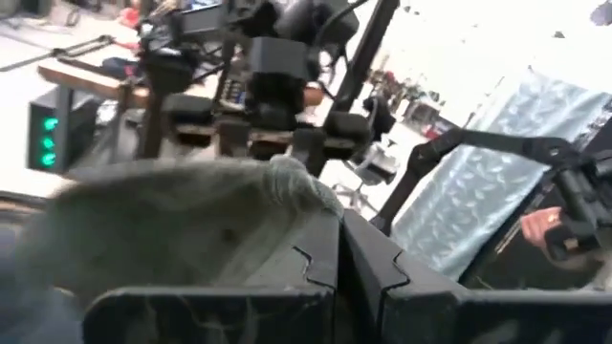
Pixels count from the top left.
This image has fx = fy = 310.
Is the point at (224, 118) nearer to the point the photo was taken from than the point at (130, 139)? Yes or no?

yes

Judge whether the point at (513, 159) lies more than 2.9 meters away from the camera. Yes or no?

no

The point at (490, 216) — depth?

It's roughly 2.21 meters from the lens.

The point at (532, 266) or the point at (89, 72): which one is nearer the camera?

The point at (89, 72) is the nearer one.

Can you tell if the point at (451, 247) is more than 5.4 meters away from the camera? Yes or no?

no

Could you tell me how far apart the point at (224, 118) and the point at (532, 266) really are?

Close to 2.40 meters.

